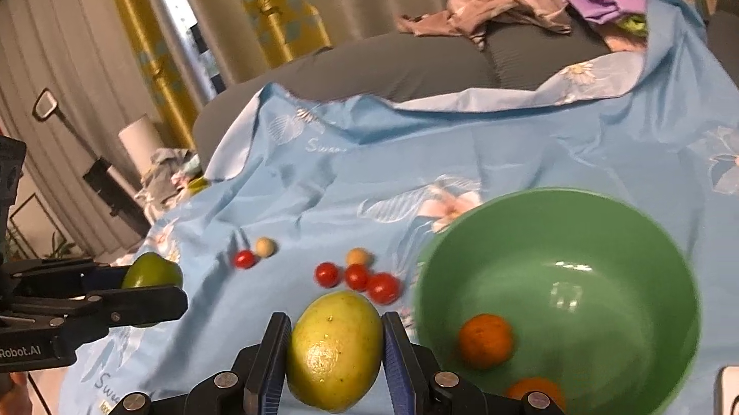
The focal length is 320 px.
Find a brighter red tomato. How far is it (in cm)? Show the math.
Location: (383, 287)
Edges: (368, 289), (399, 287)
Size in the image = √((399 - 368)² + (289 - 287)²) = 31 px
Physical size ≈ 2.9 cm
Distance from the camera = focal length · physical size / size in the image = 320 · 2.9 / 31 = 29.9 cm
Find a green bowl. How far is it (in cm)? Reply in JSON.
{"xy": [595, 292], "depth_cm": 19.6}
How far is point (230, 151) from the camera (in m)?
0.733
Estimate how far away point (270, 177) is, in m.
0.628
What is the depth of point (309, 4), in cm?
86.9
